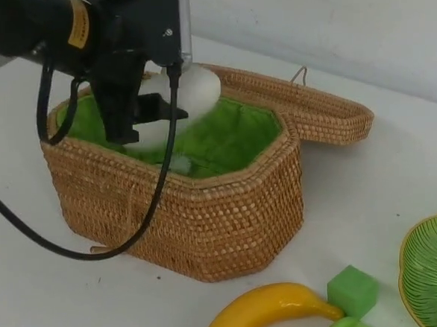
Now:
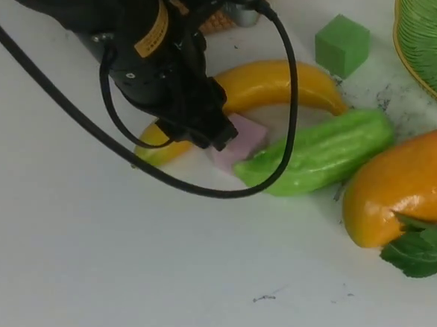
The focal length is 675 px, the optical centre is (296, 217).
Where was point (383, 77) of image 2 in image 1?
[391, 323]
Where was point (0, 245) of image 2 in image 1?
out of view
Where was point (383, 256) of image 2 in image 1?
out of view
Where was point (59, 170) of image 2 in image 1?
out of view
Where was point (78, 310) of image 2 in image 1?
out of view
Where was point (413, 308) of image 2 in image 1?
out of view
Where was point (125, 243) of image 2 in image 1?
out of view
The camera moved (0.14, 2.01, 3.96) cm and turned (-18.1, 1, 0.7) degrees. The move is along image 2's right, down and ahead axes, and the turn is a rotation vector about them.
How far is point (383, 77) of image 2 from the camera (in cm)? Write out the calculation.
Match in image 1: (391, 323)
Lens distortion: small
Without the rotation = (391, 323) rotated by (18.1, -1, -0.7) degrees = (379, 107)
Parallax in y = 107 - 77 = 30 px
Pixels from centre = 107 - 217 = -110 px
Depth = (focal length * move down - pixels from centre * move ahead) / parallax = (675 * 2.01 - (-110) * 3.96) / 30 = (1356.75 - (-435.6)) / 30 = 1792.35 / 30 = 59.7 cm
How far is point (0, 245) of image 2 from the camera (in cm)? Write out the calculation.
Match in image 1: out of view, so can't triangulate
Depth by eye ~ 53.6 cm
